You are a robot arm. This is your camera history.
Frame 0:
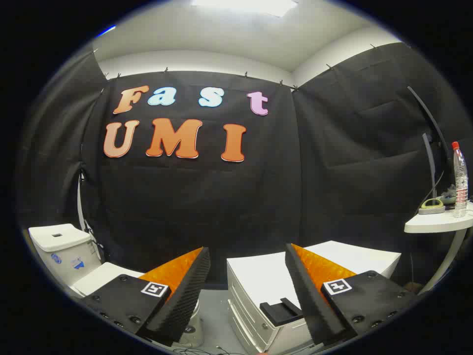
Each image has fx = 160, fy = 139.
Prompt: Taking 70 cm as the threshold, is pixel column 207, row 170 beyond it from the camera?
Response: yes

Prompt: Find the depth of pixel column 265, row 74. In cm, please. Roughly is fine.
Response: 208 cm

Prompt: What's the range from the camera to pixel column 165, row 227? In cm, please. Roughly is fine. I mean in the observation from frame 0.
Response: 110 cm

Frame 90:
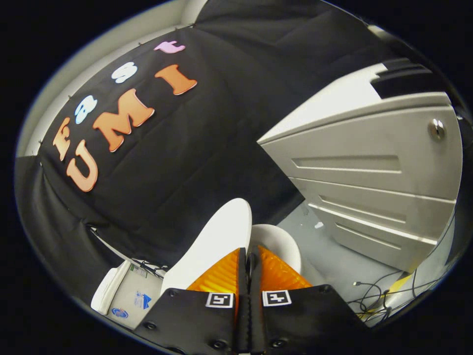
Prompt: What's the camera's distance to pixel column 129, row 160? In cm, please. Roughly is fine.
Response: 66 cm

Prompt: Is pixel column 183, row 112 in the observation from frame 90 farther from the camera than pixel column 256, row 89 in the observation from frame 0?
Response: no

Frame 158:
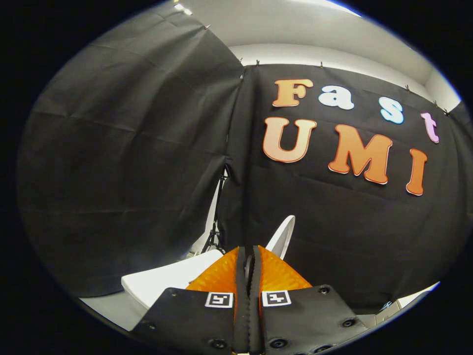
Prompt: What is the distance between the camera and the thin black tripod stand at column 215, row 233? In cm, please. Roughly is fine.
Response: 126 cm

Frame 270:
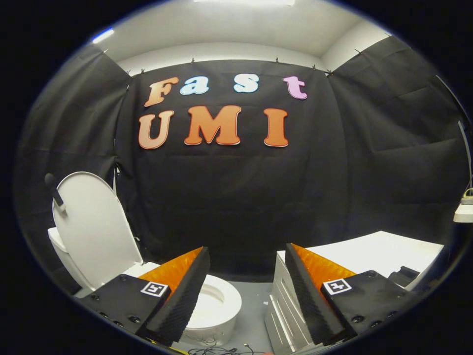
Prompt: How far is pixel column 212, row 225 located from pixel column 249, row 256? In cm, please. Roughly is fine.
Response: 43 cm

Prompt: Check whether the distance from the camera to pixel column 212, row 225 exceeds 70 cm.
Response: yes

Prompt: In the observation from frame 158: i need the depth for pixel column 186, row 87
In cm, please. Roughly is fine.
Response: 79 cm

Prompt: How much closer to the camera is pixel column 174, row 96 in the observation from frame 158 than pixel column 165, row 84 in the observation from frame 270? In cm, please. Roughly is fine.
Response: 47 cm

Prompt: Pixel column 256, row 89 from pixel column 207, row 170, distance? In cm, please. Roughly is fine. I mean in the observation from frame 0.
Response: 103 cm

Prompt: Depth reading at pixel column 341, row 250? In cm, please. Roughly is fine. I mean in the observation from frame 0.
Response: 58 cm

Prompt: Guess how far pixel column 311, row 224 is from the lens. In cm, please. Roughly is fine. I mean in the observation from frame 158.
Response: 89 cm

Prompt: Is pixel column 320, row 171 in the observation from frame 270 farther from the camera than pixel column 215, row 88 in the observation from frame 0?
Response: no

